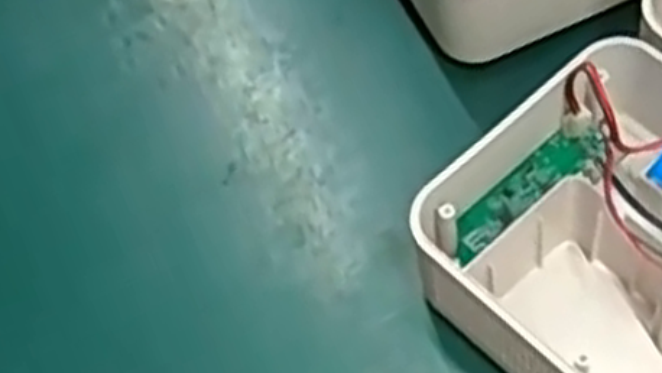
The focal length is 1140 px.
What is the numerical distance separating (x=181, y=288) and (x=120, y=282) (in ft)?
0.068

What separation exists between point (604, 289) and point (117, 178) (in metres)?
0.168

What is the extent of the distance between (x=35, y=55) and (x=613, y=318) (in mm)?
238

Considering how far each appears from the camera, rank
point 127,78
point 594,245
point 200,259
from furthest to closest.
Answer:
1. point 127,78
2. point 200,259
3. point 594,245

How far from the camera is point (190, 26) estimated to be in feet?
1.378

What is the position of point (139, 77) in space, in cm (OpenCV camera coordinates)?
(-6.7, -3.8, 41.3)

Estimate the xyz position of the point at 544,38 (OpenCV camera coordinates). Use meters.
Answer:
(0.074, -0.051, 0.392)

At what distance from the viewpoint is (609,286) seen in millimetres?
343

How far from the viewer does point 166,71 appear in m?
0.411

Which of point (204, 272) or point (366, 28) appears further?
point (366, 28)

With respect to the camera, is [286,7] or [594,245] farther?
[286,7]

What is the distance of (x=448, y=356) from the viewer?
34.5cm

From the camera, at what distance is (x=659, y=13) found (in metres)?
0.352

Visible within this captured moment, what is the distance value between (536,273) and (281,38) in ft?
0.438

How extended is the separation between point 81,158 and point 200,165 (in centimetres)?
4.6

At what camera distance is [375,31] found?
1.354 feet

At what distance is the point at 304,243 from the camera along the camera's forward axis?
37.3cm

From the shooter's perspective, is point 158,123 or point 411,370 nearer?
point 411,370

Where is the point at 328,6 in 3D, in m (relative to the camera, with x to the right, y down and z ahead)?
(-0.001, -0.066, 0.422)

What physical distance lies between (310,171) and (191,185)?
0.040 meters

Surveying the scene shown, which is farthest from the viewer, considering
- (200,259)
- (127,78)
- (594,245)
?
(127,78)

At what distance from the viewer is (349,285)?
14.27 inches

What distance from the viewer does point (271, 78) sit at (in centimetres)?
40.4
